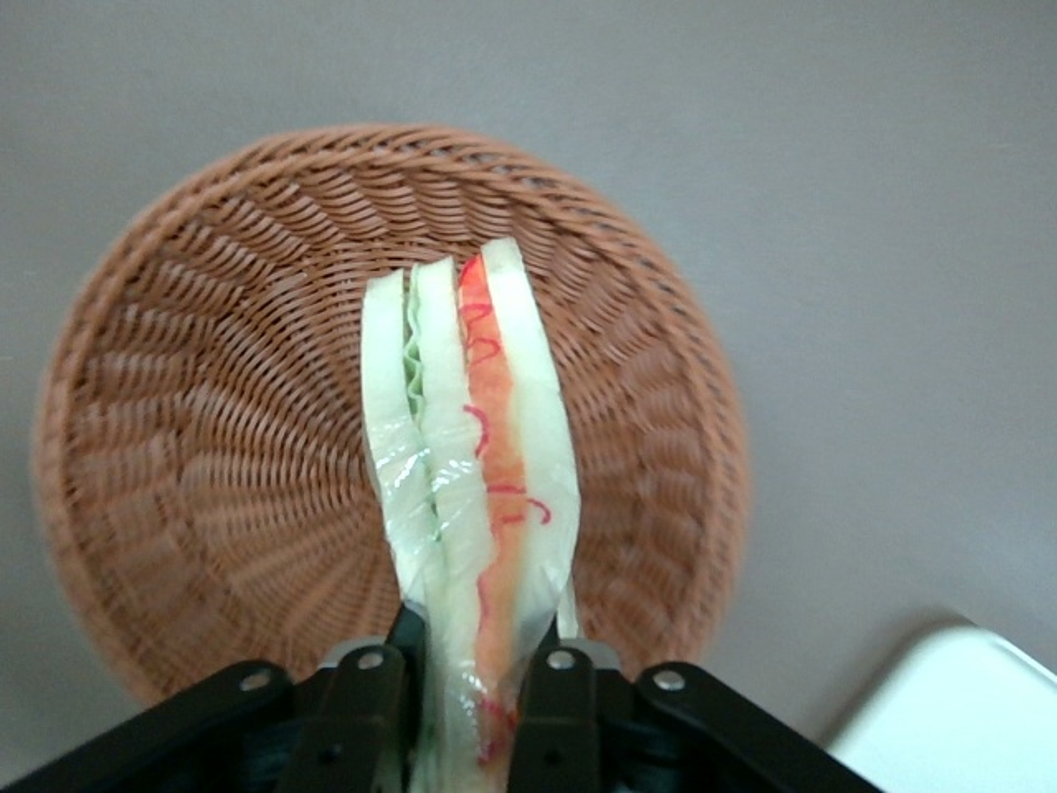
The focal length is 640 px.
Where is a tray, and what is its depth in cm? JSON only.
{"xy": [975, 717], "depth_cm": 33.5}
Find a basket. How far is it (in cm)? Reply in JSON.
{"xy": [213, 479], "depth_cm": 30.7}
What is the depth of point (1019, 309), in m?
0.308
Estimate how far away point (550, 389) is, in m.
0.154
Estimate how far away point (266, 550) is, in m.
0.311
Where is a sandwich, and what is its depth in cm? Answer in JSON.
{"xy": [473, 479], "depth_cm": 14.5}
